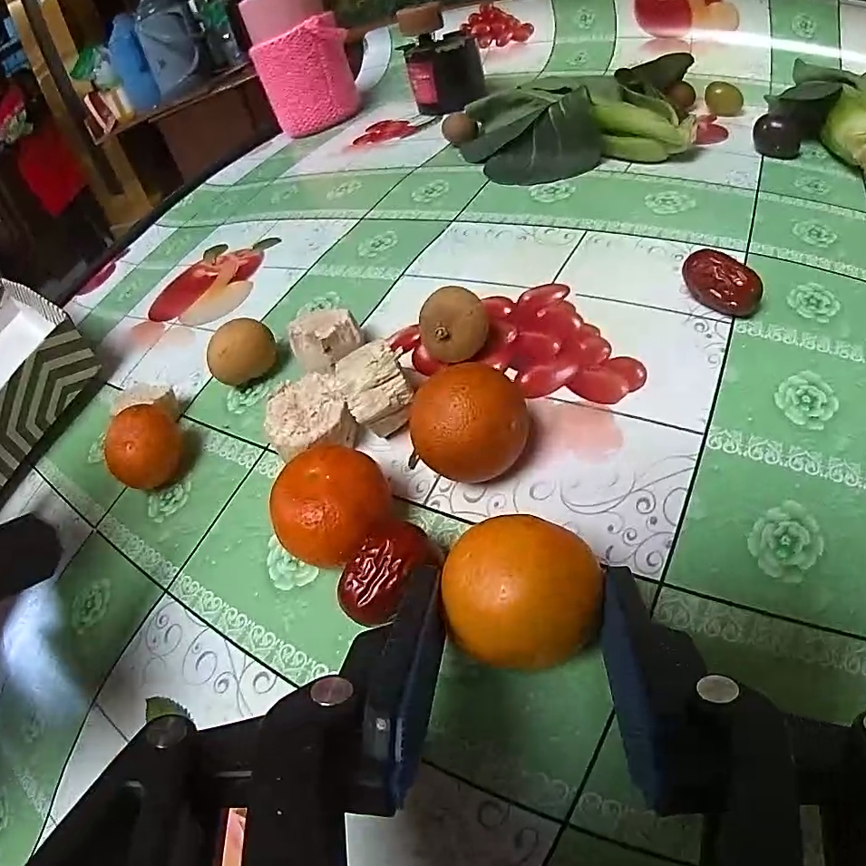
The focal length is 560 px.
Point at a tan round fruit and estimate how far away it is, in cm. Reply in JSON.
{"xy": [242, 349], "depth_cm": 19.1}
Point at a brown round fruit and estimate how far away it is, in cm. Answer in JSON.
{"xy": [459, 128], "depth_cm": 30.5}
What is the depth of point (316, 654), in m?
0.132
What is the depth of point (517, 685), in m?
0.120
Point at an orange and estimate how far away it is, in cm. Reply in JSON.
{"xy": [519, 582], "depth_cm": 10.5}
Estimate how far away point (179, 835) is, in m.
0.048
